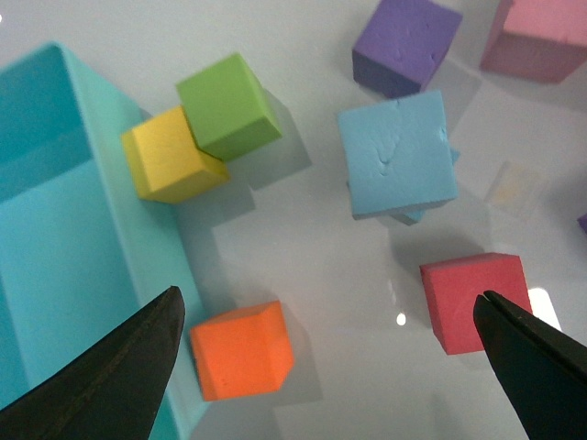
Prompt: After a 20 centimeters push forward along its pointing axis, is the end effector still shy of the turquoise bin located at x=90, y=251? Reply YES or NO.
Response: YES

Prompt: does the gripper need to shift right to line up with the turquoise bin
Reply YES or NO.
Response: NO

